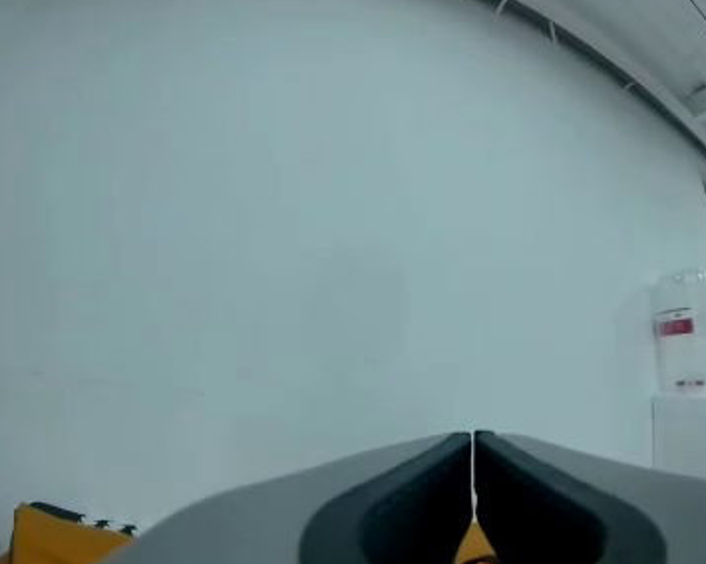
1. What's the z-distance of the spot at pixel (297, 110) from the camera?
0.772 m
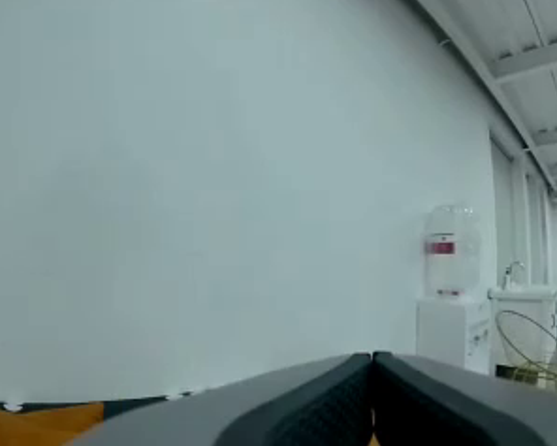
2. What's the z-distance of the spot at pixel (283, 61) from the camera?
0.951 m
